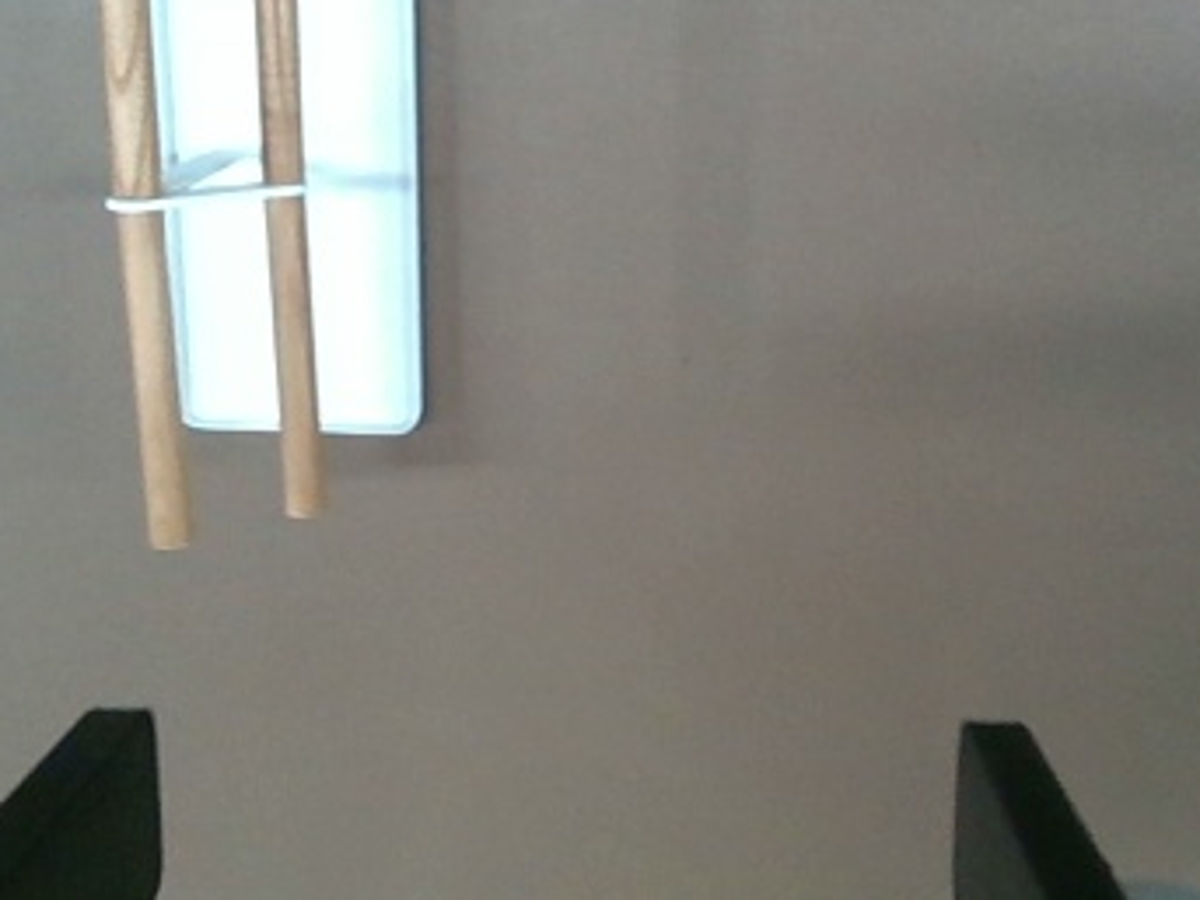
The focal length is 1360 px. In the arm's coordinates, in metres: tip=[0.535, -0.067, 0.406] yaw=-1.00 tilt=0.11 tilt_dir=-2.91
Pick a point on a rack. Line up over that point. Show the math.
Rack: pixel (274, 148)
Where the gripper would land: (658, 249)
Gap right in the picture ≈ -0.125 m
Gap up in the picture ≈ 0.053 m
Picture right, in the arm's axes = (cos(yaw), sin(yaw)) = (cos(-1.00), sin(-1.00)) = (0.540, -0.841)
Picture up, in the arm's axes = (-sin(yaw), cos(yaw)) = (0.841, 0.540)
Move = gap right · picture right + gap up · picture up = -0.125 · (0.540, -0.841) + 0.053 · (0.841, 0.540) = (-0.023, 0.134) m
Target = tip + move = (0.535, -0.067) + (-0.023, 0.134) = (0.512, 0.067) m
Distance to move = √((-0.023)² + 0.134²) = 0.136 m
Lined up to begin with (within 0.02 m)? 0.136 ≥ 0.02, so no
